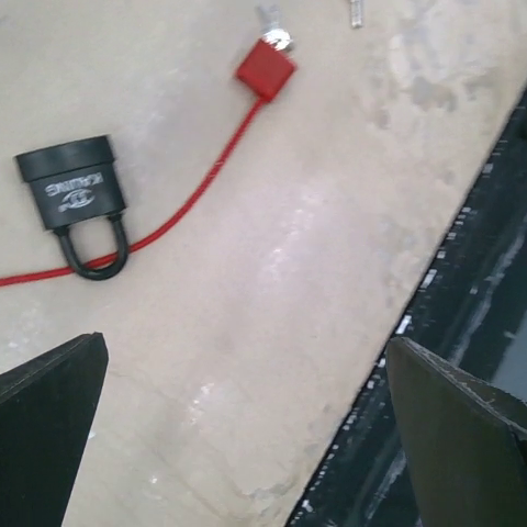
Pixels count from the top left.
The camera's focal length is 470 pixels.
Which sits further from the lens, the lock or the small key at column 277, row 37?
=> The small key
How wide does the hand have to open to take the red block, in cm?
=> 3.1cm
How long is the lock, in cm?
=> 8.6cm
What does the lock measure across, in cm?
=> 5.0cm
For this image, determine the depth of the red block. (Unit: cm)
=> 32.8cm
